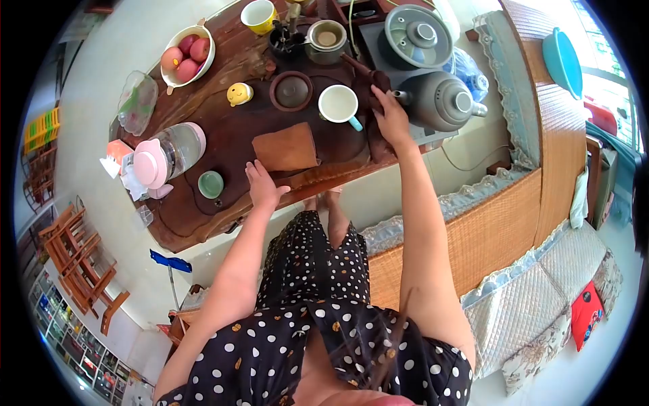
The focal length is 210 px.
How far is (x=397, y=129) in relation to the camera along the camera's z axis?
1.284ft

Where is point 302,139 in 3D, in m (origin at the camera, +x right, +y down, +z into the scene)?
(-0.071, -0.167, 0.496)

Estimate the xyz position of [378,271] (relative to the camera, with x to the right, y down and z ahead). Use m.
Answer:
(0.197, 0.273, 0.819)

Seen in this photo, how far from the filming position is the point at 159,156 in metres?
0.30

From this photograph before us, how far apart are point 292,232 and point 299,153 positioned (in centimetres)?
33.2

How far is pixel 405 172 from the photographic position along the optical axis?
381 millimetres

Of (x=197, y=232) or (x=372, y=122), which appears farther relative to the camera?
(x=197, y=232)

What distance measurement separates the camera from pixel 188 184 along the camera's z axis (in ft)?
1.77

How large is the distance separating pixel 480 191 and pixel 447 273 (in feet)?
2.84

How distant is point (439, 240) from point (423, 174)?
0.13 metres

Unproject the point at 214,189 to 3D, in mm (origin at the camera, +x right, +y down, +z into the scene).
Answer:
(-333, -47, 525)

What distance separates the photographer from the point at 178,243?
2.148 ft

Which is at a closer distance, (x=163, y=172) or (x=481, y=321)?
(x=163, y=172)

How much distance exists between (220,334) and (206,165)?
0.52 m

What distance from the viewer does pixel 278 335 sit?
0.699 ft

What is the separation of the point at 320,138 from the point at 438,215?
48.6cm

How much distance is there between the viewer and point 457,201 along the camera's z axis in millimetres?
899

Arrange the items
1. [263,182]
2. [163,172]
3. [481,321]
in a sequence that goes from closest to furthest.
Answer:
[163,172] < [263,182] < [481,321]

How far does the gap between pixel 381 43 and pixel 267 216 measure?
0.53m

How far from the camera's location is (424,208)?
32.6 cm

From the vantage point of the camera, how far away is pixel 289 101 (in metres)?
0.41

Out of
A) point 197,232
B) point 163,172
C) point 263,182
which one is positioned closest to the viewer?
point 163,172

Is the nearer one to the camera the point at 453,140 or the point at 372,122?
the point at 372,122
